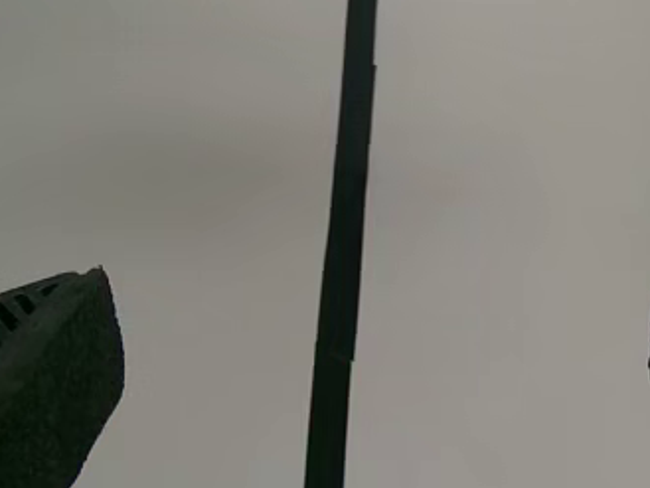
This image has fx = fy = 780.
z offset pixel column 105, row 16 from pixel column 409, row 473 (cm): 8.4
depth of pixel column 64, row 28 (cm): 44.6
depth at pixel column 60, row 411 (cm): 10.1
camera-to-pixel column 415, row 313 distance (cm): 39.9
range to pixel column 571, row 159 (cm): 44.5
